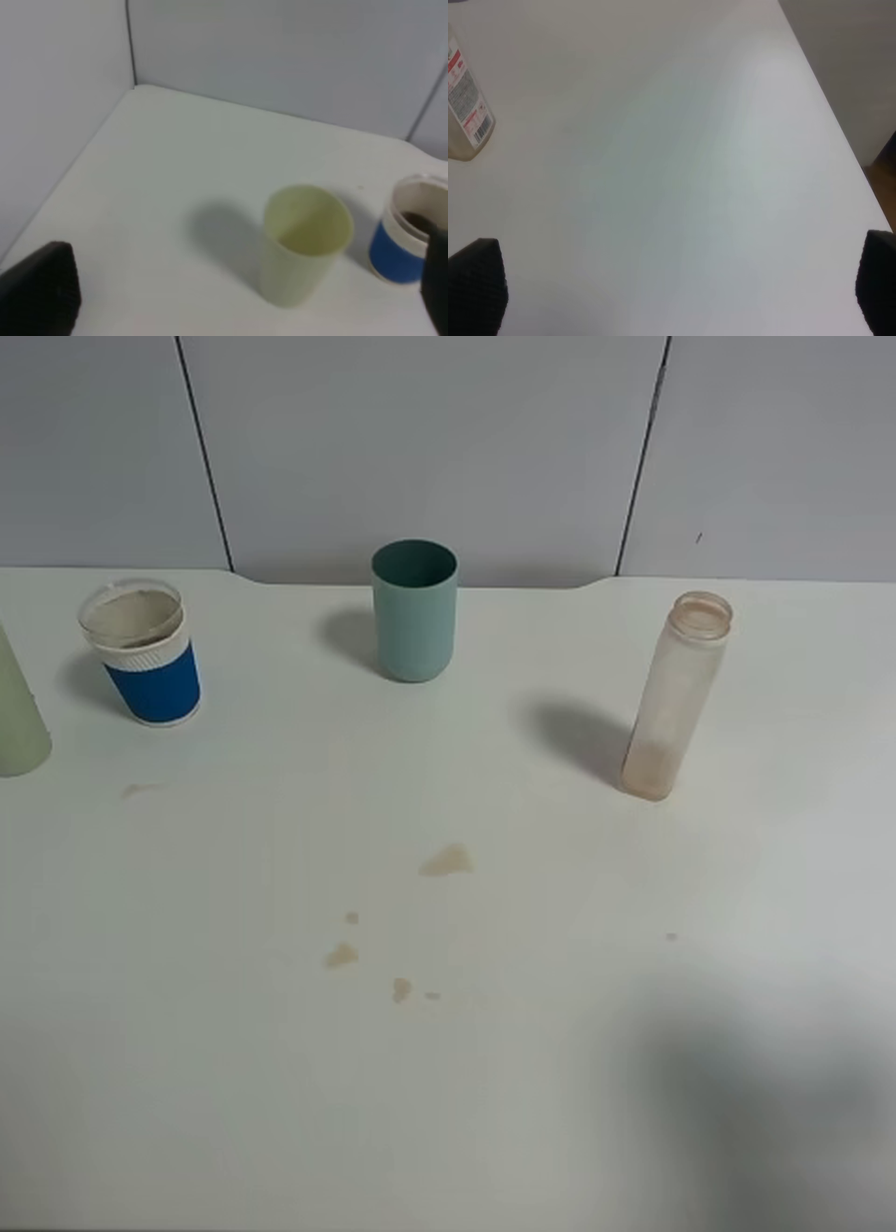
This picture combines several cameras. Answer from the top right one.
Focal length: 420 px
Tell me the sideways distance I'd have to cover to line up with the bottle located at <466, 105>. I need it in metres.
left by 0.189m

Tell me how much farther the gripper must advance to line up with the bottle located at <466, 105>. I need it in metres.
0.281m

